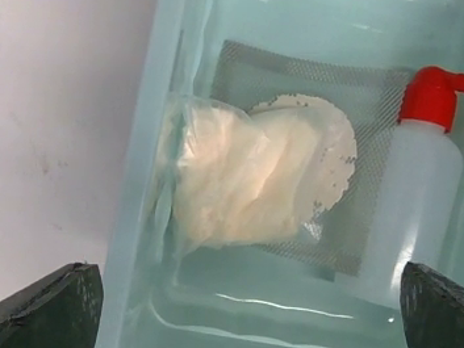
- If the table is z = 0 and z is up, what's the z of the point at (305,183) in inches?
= 1.5
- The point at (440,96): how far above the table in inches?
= 1.7
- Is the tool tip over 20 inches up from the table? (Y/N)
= N
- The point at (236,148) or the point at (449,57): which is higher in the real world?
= point at (236,148)
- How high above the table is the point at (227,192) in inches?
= 1.8
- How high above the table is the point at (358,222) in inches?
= 1.6
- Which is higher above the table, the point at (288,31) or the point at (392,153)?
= point at (392,153)
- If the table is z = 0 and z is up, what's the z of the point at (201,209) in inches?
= 1.9
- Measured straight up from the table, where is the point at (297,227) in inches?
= 1.7
